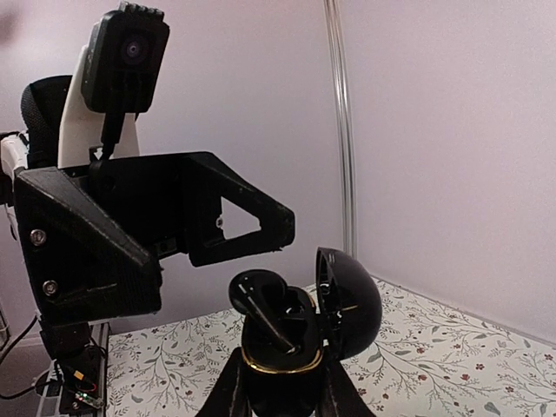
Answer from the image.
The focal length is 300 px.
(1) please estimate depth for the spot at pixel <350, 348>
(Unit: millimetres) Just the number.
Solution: 81
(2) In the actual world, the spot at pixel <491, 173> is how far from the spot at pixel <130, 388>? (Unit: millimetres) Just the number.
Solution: 783
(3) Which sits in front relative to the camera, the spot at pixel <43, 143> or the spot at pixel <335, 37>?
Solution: spot at pixel <43, 143>
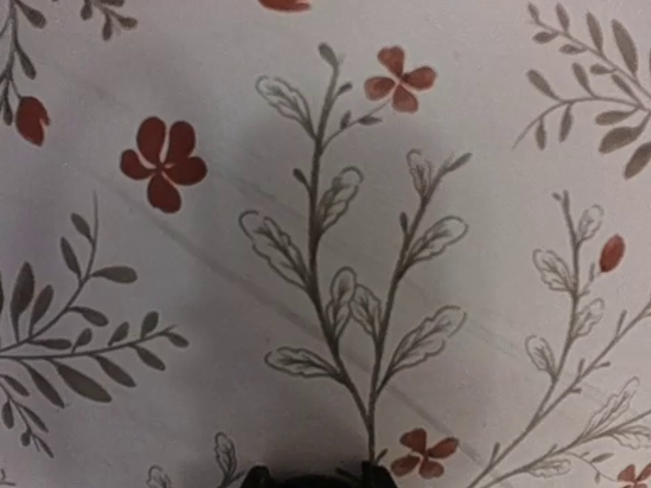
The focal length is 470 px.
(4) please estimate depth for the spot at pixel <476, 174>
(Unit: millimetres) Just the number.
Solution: 84
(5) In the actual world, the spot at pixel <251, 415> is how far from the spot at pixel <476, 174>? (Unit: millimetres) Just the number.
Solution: 64
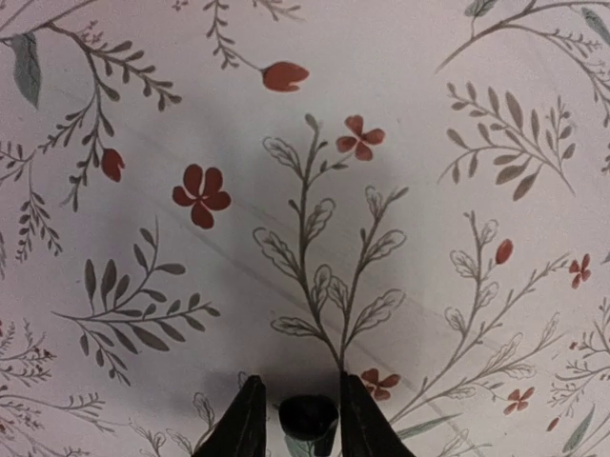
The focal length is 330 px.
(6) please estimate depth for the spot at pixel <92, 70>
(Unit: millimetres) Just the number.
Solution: 82
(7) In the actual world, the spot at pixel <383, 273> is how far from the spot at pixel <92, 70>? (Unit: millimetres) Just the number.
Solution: 110
